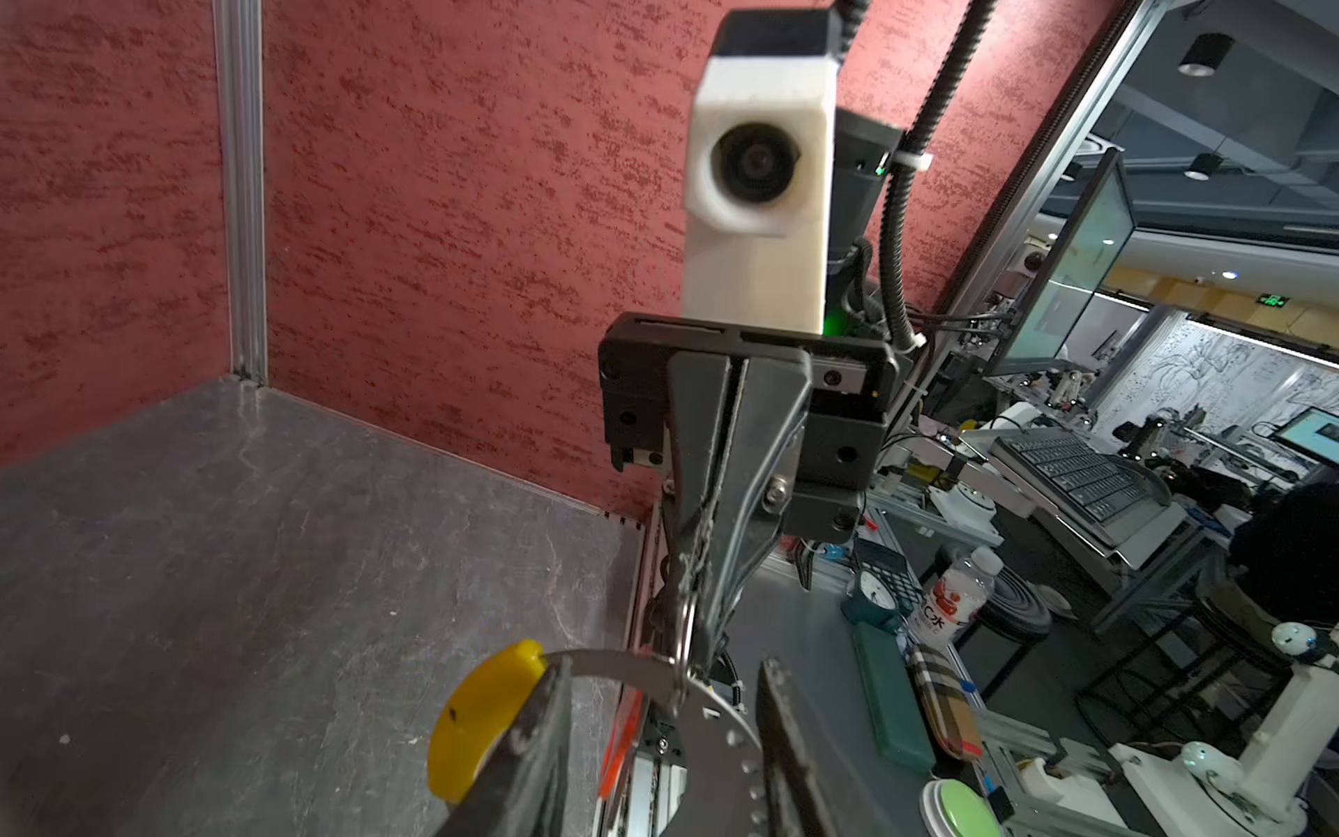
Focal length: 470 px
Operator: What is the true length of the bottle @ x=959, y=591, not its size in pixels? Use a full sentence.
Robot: Judging from the image, the bottle @ x=959, y=591 is about 183 millimetres long.
